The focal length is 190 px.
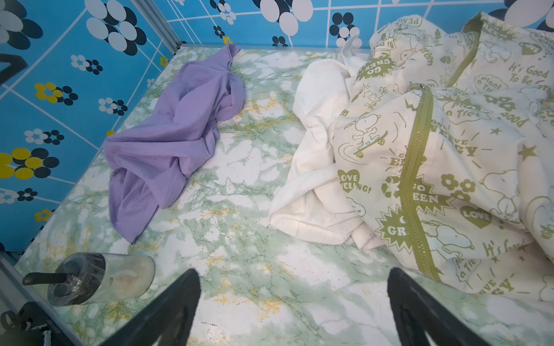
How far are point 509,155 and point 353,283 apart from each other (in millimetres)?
226

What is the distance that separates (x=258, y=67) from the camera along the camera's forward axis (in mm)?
532

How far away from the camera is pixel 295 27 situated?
1.709 ft

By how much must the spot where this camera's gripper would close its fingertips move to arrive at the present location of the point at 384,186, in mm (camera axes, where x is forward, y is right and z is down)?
(163, 123, -27)

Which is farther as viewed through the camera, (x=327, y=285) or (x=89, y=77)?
(x=89, y=77)

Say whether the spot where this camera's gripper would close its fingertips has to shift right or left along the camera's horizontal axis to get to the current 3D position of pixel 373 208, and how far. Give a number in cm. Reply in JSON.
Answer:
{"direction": "right", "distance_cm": 10.8}

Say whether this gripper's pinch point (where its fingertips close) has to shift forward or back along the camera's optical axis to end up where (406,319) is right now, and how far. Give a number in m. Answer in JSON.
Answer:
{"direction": "back", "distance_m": 0.018}

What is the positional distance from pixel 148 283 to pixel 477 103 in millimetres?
565

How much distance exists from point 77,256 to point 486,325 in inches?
21.16

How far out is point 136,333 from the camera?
6.1 centimetres

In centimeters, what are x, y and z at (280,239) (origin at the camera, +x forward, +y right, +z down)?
(32.7, -1.9, 11.4)

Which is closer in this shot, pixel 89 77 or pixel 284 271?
pixel 284 271

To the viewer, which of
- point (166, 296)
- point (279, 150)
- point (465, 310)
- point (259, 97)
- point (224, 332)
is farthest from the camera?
point (259, 97)

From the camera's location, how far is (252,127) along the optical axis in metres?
0.449

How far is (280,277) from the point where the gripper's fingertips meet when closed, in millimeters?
237

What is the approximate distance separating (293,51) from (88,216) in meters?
0.634

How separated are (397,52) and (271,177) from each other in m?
0.302

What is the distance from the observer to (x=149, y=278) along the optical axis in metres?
0.345

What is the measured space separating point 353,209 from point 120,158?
0.479 meters

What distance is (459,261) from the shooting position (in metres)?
0.222

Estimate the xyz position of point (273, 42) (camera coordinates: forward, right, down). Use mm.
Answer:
(580, -58, -354)

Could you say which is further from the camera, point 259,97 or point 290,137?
point 259,97

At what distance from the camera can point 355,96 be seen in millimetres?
326

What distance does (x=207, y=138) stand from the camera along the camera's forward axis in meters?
0.447

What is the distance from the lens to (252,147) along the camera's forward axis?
42.5cm

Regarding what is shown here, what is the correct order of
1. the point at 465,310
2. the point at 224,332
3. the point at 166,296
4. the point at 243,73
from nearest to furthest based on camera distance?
1. the point at 166,296
2. the point at 465,310
3. the point at 224,332
4. the point at 243,73

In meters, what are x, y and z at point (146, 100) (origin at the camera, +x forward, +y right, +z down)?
(0.596, -0.453, -0.196)
